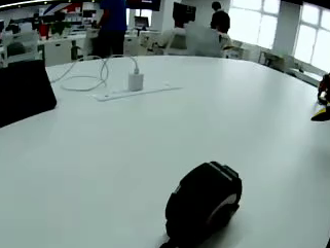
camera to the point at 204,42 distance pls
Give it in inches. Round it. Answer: 72 in
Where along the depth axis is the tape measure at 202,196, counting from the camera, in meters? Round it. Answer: 0.19 m
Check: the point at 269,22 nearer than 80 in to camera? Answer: No
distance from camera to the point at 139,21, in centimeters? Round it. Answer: 393 cm
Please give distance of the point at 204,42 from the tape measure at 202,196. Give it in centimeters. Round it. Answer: 185 cm
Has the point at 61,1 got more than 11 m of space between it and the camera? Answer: No
